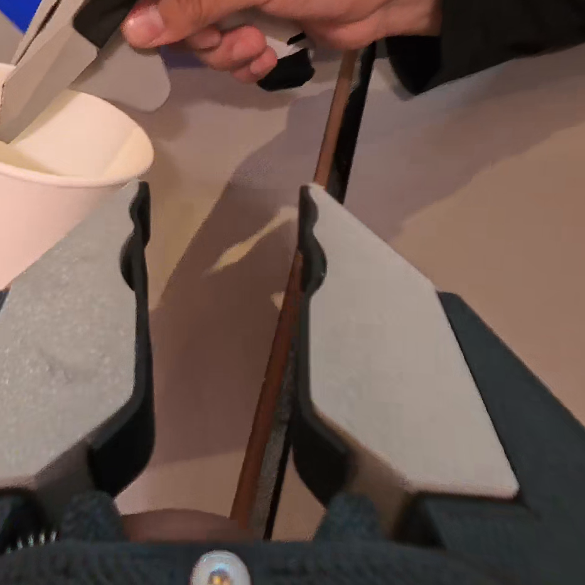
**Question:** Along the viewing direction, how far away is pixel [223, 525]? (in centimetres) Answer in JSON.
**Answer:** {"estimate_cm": 24.3}

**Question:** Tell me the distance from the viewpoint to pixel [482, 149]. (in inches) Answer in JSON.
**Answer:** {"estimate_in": 11.1}

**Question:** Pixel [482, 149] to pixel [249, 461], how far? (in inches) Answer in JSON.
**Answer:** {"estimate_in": 8.0}

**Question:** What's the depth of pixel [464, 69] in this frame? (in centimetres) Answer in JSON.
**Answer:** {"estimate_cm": 27.0}

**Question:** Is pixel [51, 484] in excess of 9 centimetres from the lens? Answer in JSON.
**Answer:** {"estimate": false}

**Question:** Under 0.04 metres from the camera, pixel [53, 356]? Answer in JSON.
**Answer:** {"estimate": false}

